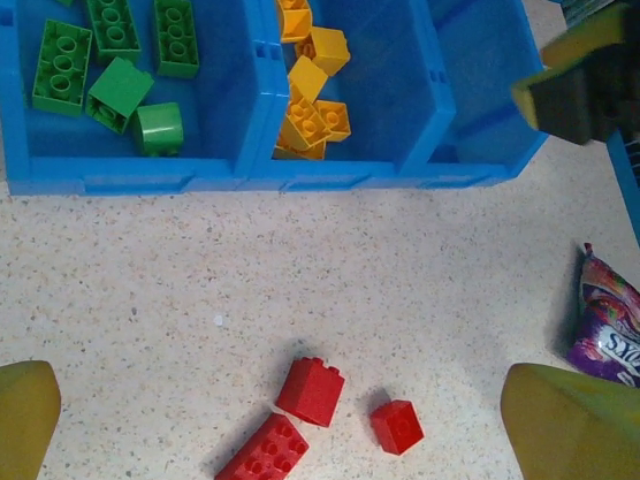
In this image, the depth of the tray is roughly 291 mm.
The block is approximately 42 mm in width.
Between the block and the purple snack wrapper, the one that comes first in depth is the block.
